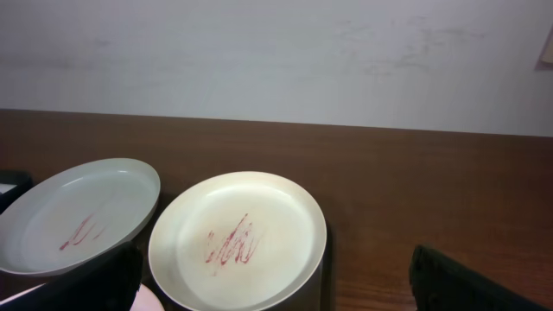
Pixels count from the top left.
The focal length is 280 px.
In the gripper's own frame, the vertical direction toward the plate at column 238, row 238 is down.
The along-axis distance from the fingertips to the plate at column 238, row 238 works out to 17.4 cm.
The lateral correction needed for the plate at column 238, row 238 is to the left.
